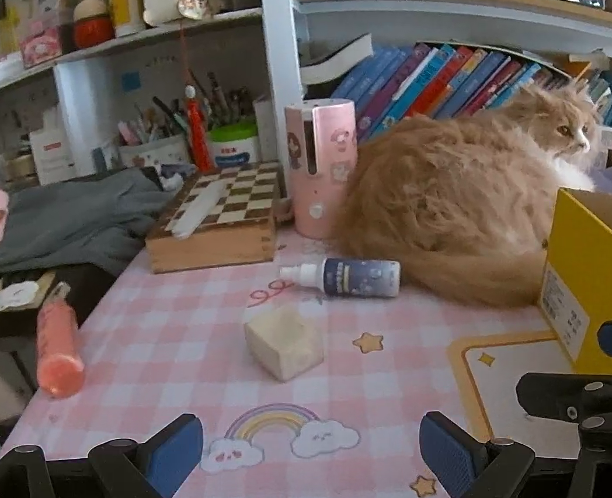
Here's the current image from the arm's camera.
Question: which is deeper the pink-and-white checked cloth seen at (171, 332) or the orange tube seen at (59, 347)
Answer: the pink-and-white checked cloth

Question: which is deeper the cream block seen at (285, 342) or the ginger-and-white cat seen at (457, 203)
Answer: the ginger-and-white cat

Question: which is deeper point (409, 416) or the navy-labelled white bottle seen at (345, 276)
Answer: the navy-labelled white bottle seen at (345, 276)

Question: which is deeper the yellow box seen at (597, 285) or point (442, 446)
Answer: the yellow box seen at (597, 285)

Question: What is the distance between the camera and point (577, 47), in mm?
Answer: approx. 709 mm

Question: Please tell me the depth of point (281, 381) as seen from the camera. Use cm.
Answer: approx. 31.5 cm

